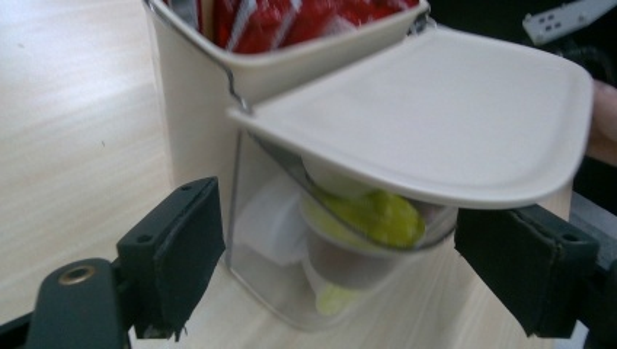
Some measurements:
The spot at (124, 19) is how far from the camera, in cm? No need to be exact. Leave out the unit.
34
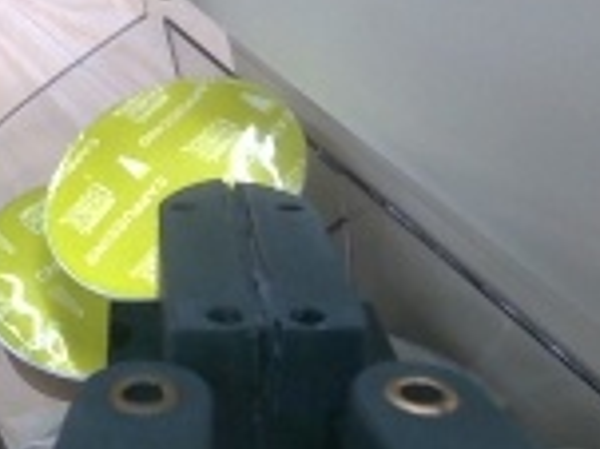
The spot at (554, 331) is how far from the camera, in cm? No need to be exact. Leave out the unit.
13
